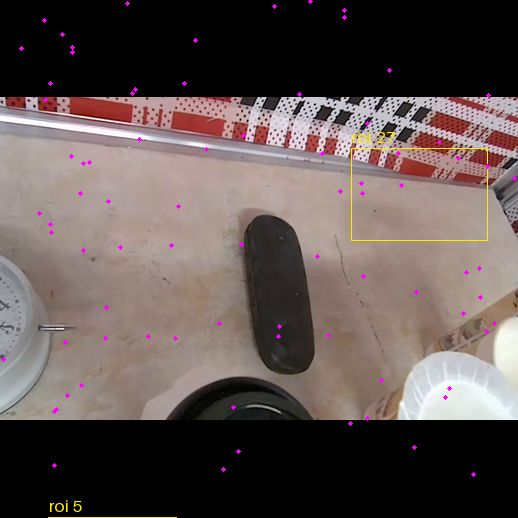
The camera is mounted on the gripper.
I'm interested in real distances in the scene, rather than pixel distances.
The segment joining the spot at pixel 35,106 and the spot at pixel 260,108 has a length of 0.263 metres.
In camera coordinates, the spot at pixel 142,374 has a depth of 0.347 metres.
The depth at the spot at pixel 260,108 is 0.558 metres.
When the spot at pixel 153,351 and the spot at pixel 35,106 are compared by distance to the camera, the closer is the spot at pixel 153,351.
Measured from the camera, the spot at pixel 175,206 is 0.449 metres away.
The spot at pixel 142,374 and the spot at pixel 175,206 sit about 0.176 metres from each other.
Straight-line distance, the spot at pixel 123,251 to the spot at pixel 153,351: 0.098 metres.
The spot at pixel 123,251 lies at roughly 0.398 metres from the camera.
